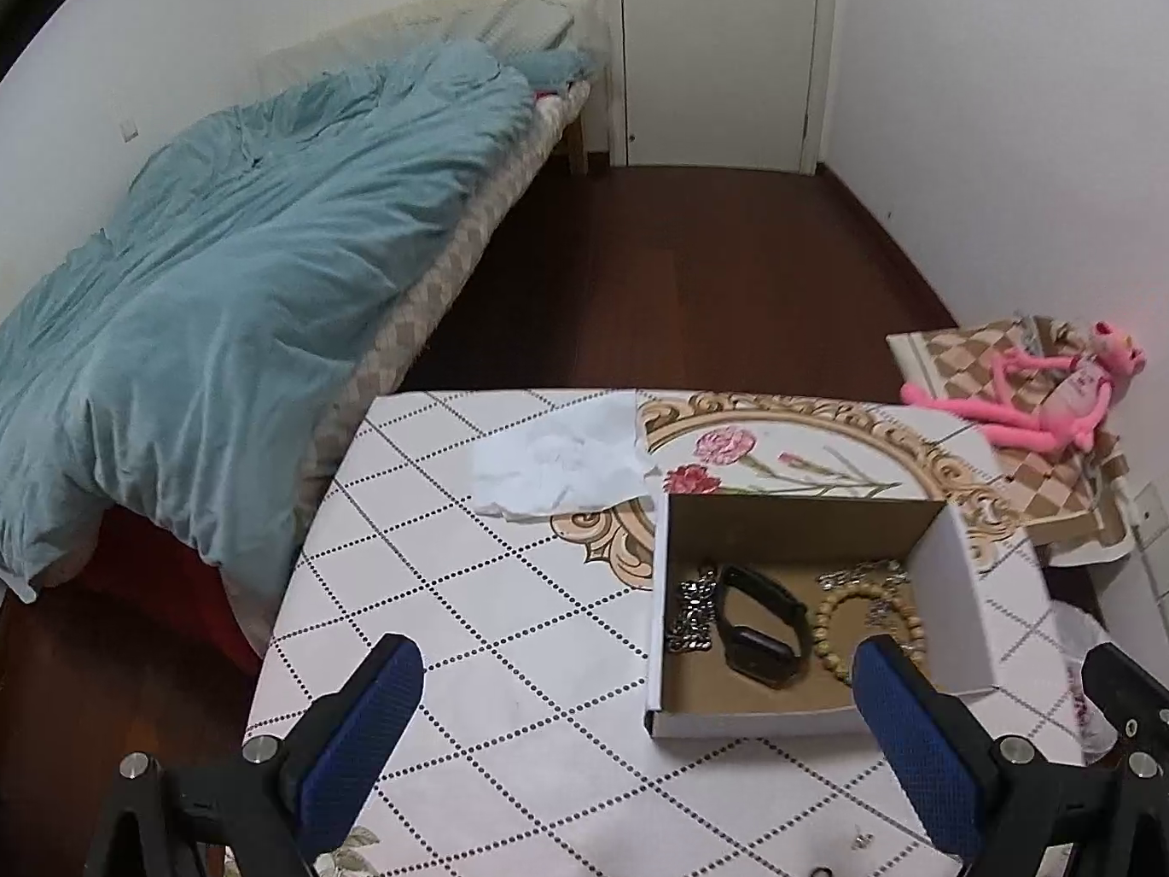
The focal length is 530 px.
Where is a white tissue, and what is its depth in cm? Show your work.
Position in the image: (580, 458)
Edges: (472, 487), (640, 442)
Apparent size = √((640 - 472)² + (487 - 442)²) = 174 px
True size ≈ 12.5 cm
Distance from the camera = focal length · true size / apparent size = 530 · 12.5 / 174 = 38.1 cm
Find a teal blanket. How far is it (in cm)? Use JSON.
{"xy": [244, 330], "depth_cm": 29.7}
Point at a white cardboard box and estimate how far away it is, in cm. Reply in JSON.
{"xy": [789, 539], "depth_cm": 30.2}
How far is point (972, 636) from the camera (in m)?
0.23
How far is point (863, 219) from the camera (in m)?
1.61
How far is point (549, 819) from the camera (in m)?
0.23
